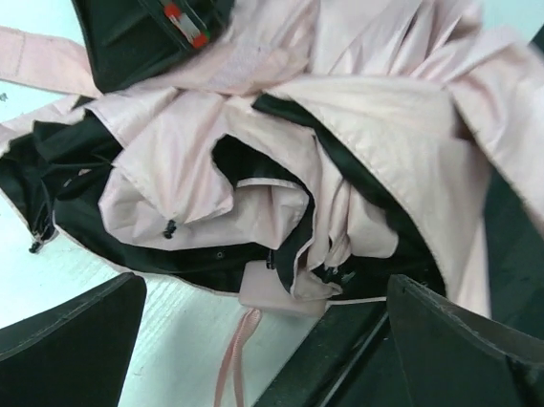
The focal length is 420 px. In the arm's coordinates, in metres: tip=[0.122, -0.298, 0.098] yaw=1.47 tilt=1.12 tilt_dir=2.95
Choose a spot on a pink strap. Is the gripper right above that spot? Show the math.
Pink strap: pixel (38, 61)
Going straight down, the gripper lands at: (245, 296)
Gap right in the picture ≈ -0.123 m
Gap up in the picture ≈ 0.137 m
Picture right, in the arm's axes = (cos(yaw), sin(yaw)) = (cos(1.47), sin(1.47)) = (0.101, 0.995)
Picture up, in the arm's axes = (-sin(yaw), cos(yaw)) = (-0.995, 0.101)
Move = gap right × picture right + gap up × picture up = -0.123 × (0.101, 0.995) + 0.137 × (-0.995, 0.101) = (-0.149, -0.109) m
Goal = tip + move = (0.122, -0.298) + (-0.149, -0.109) = (-0.027, -0.407) m
Length of the move = √((-0.149)² + (-0.109)²) = 0.185 m
Lined up (within 0.02 m)? 0.185 ≥ 0.02, so no
